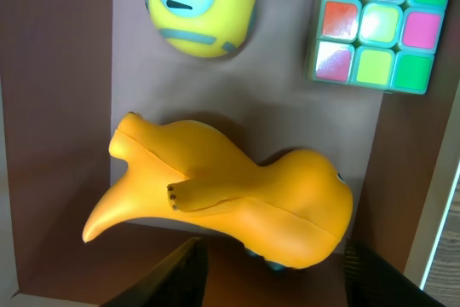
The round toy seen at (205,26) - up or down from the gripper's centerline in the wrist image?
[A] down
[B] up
B
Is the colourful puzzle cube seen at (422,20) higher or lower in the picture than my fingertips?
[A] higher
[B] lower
A
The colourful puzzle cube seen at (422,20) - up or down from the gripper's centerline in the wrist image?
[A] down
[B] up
B
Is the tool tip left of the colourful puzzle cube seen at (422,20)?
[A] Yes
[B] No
A
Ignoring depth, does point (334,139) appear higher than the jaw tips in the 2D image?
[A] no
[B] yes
B
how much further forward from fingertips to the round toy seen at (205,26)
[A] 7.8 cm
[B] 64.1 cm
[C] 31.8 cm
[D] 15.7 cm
A
